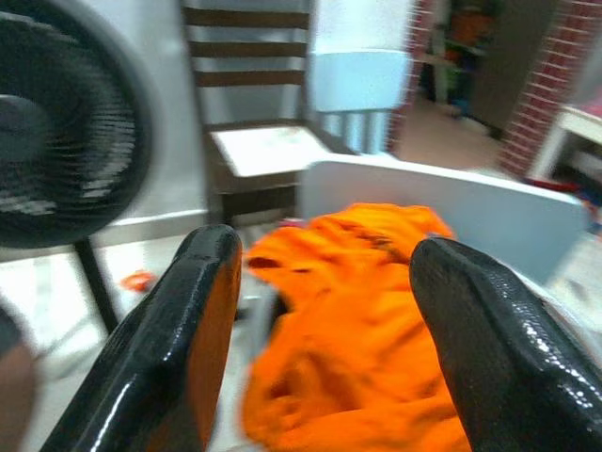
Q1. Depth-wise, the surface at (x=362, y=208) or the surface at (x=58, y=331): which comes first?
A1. surface at (x=362, y=208)

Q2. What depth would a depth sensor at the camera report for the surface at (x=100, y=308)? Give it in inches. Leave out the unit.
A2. 24.3

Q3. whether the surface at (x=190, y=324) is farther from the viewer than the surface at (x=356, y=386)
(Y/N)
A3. N

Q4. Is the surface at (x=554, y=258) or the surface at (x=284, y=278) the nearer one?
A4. surface at (x=284, y=278)

